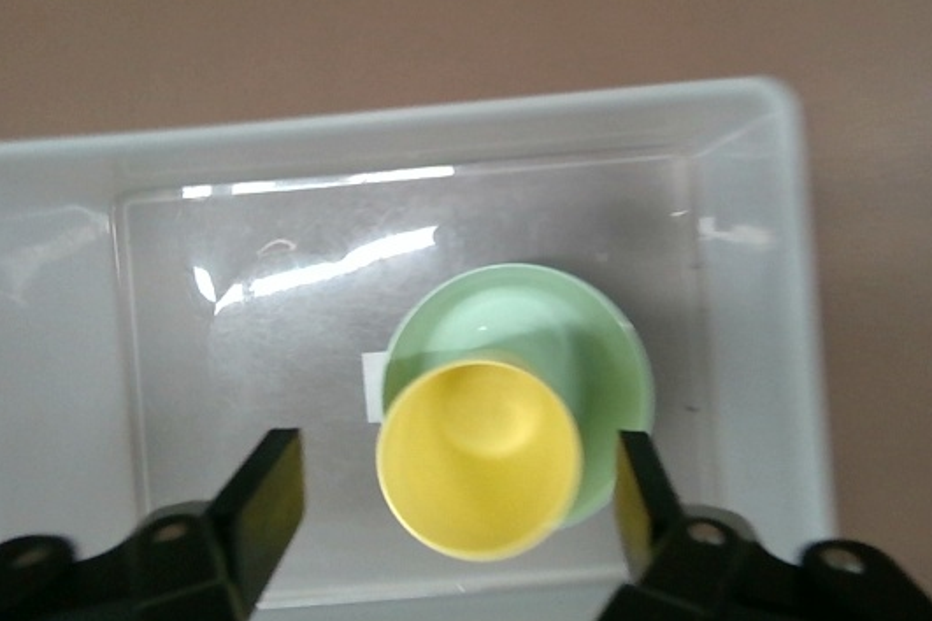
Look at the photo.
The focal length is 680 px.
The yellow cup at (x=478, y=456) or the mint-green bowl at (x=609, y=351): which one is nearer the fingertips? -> the yellow cup
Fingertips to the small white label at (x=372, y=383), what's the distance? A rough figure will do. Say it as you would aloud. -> nineteen centimetres
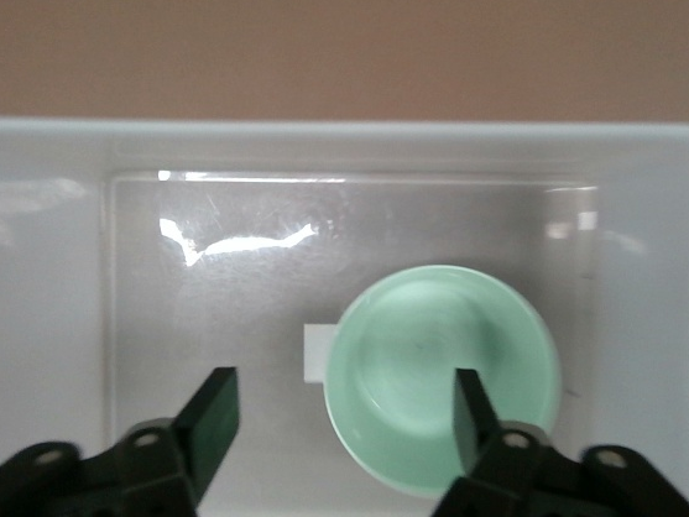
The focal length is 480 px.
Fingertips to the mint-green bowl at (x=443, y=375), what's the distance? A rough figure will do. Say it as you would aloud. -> fourteen centimetres
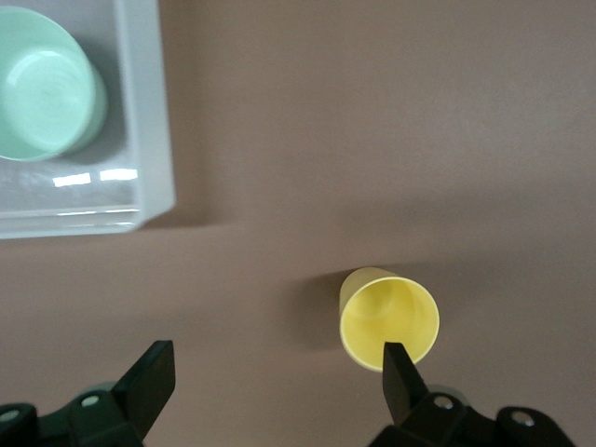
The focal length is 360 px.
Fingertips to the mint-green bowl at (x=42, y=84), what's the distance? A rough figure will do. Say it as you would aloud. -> thirty-four centimetres
